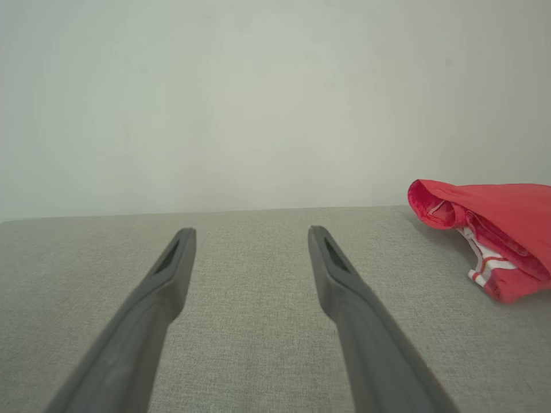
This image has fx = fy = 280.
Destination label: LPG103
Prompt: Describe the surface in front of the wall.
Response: It is a flat, plain greyish surface with a fine, fabric-like texture.

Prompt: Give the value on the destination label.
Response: The destination label reads LPG103.

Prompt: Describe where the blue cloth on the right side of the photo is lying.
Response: The cloth on the right isn't blue but red, and it is lying on the grey surface near the wall.

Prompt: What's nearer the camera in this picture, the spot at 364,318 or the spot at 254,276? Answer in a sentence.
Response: The nearer one is the spot at 364,318.

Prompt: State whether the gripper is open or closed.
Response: It is open.

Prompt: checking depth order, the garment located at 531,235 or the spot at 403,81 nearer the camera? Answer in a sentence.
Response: That's the garment located at 531,235.

